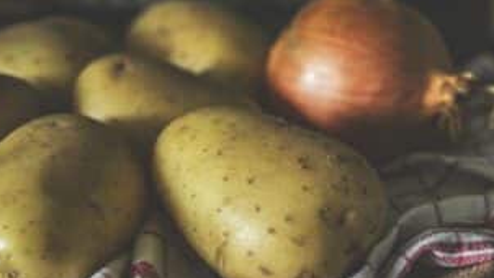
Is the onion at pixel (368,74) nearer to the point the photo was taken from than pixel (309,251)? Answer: no
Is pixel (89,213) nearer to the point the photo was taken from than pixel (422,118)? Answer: yes
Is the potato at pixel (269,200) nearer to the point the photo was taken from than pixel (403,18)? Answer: yes
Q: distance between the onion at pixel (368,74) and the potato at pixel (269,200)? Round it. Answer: About 12 cm, straight-line.
